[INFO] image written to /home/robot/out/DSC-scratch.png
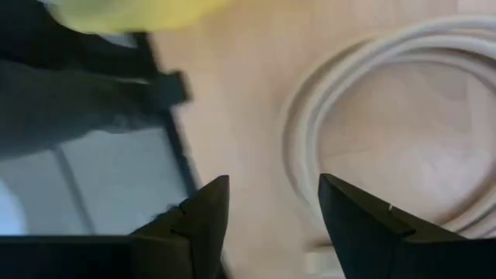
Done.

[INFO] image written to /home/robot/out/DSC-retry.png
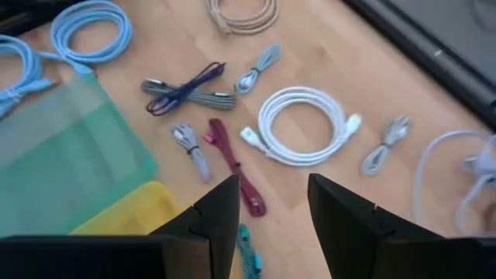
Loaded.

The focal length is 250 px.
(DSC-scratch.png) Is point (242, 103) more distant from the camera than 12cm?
yes
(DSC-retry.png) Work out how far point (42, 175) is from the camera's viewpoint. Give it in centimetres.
38.4cm
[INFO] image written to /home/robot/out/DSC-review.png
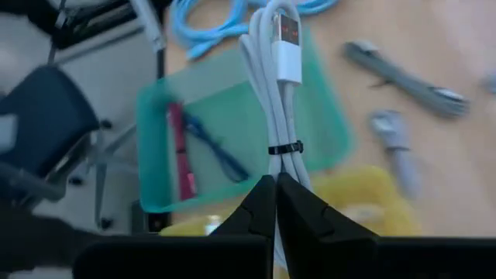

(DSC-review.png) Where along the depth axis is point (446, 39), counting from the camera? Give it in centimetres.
31.5cm
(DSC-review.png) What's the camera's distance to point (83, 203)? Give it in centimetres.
140.1cm
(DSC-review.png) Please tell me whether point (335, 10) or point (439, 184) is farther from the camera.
point (335, 10)
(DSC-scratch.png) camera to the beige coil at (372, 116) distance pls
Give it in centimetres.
14.6cm
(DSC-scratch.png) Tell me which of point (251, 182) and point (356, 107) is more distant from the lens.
point (251, 182)
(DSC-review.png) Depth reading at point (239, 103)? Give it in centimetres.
37.9cm
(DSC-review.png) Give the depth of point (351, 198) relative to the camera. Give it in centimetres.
28.4cm
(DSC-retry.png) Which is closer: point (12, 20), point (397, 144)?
point (397, 144)
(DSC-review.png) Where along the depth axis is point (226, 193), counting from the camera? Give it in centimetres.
28.3cm
